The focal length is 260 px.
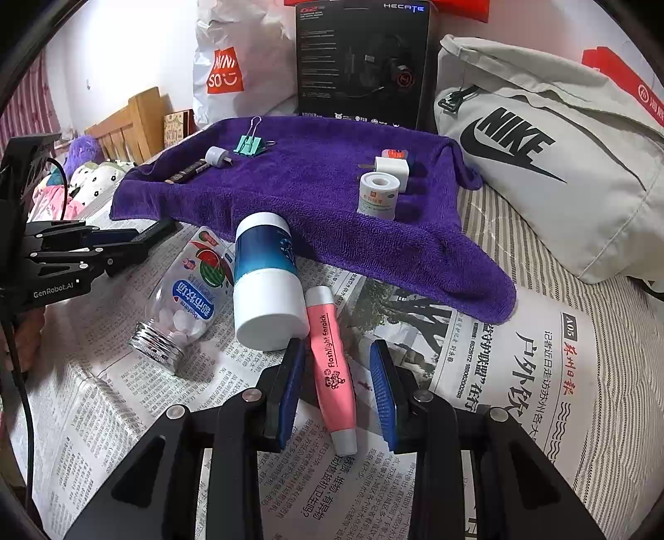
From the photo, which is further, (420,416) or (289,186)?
(289,186)

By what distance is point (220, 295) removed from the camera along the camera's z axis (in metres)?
0.13

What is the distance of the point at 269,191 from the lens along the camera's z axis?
0.21 m

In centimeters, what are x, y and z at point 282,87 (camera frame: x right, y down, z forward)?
(-9.4, -33.3, 33.5)

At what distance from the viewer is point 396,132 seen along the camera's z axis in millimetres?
258

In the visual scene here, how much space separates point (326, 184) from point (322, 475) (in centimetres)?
22.0

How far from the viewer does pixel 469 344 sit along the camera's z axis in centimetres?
12.5

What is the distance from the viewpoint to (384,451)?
9.3 centimetres

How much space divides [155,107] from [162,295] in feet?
3.04

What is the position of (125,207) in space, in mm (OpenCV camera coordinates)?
(-239, -85, 203)

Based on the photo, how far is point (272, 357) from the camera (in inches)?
4.84

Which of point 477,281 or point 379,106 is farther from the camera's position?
point 379,106

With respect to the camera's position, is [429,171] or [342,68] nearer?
[429,171]

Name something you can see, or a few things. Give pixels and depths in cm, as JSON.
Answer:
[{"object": "blue-and-white cylindrical container", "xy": [265, 286], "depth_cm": 10.9}]

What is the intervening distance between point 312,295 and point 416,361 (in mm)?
63

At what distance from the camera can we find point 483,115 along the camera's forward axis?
0.20 m

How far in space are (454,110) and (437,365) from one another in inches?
11.89

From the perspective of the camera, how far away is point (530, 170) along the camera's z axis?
0.17m
